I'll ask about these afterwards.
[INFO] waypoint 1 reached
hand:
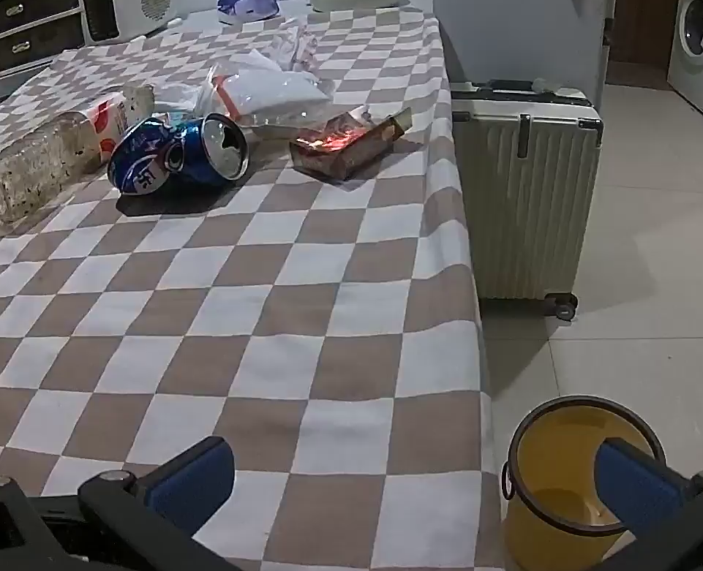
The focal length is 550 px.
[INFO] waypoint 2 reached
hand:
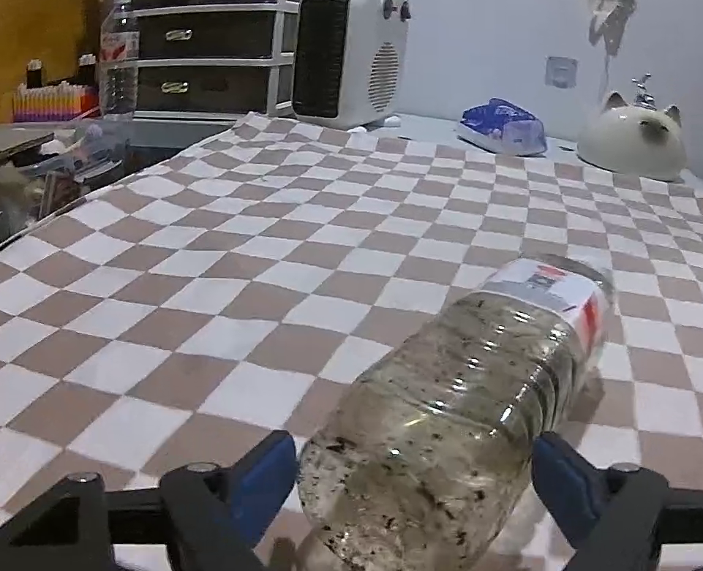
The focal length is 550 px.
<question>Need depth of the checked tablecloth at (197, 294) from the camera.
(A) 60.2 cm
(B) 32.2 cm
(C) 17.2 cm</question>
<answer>B</answer>
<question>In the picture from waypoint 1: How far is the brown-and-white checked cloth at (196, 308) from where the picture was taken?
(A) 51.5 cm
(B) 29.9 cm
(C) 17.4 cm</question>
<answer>B</answer>
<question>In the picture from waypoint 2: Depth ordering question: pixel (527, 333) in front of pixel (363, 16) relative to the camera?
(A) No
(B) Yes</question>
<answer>B</answer>
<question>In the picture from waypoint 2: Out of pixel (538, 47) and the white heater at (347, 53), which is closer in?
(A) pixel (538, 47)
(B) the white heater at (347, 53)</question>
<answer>B</answer>
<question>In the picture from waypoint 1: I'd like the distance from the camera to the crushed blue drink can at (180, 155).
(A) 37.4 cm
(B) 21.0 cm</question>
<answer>A</answer>
